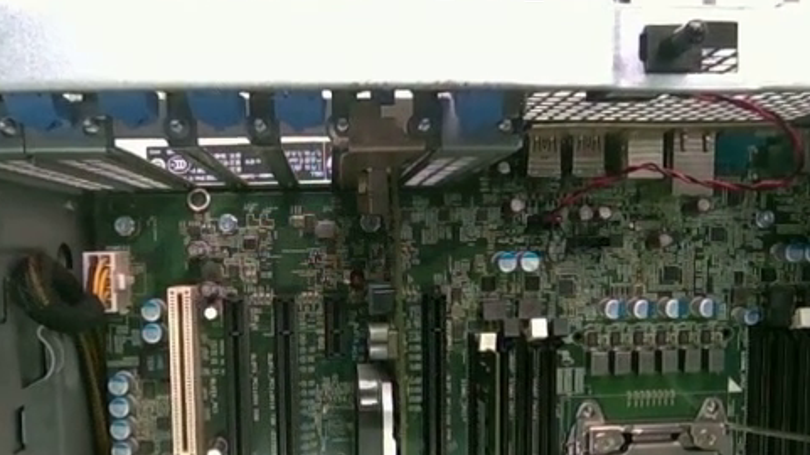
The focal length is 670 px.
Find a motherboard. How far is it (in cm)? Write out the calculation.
Position in the image: (516, 341)
Opposite edges: (108, 369), (748, 369)
Size in pixels = 748 - 108 = 640 px
Real size ≈ 27.4 cm
Depth = focal length * real size / size in pixels = 670 * 27.4 / 640 = 28.7 cm
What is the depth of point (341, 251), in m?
0.28
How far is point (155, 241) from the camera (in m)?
0.27
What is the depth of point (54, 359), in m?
0.23
